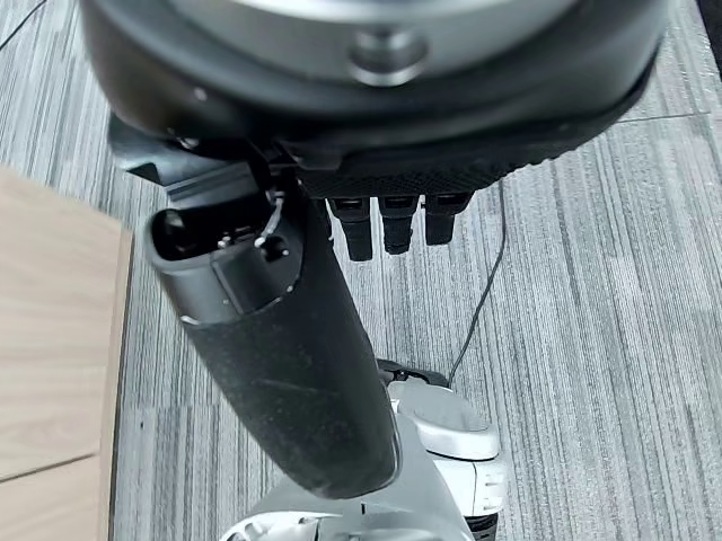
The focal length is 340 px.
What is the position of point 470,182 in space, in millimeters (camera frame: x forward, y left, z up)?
(74, -24, 22)

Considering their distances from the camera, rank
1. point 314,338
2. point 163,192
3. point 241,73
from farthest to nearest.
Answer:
point 163,192
point 314,338
point 241,73

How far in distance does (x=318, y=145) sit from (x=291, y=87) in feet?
0.033

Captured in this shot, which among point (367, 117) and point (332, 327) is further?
point (332, 327)

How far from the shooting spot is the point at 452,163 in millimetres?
64

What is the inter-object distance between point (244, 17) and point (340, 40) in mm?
12

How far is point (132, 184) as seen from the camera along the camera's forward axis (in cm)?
58.6

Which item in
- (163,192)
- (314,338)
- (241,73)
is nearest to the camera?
(241,73)

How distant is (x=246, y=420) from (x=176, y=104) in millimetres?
68

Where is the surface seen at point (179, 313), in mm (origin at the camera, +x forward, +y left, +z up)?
(64, 34, -6)

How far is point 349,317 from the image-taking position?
0.268 ft

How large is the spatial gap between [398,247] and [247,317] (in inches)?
3.74

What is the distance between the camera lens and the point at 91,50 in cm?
4.9

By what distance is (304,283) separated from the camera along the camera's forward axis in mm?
67

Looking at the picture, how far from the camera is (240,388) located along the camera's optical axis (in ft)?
0.241

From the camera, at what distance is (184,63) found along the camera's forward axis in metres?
0.044

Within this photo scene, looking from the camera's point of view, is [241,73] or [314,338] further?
[314,338]

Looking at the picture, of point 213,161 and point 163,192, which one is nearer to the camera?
point 213,161

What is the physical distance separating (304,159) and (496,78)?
0.103ft

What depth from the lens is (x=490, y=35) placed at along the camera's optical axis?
0.044 m

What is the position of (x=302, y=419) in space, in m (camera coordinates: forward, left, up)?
(0.082, 0.014, -0.033)

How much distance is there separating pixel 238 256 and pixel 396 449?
103 millimetres

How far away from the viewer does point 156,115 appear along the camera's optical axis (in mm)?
51
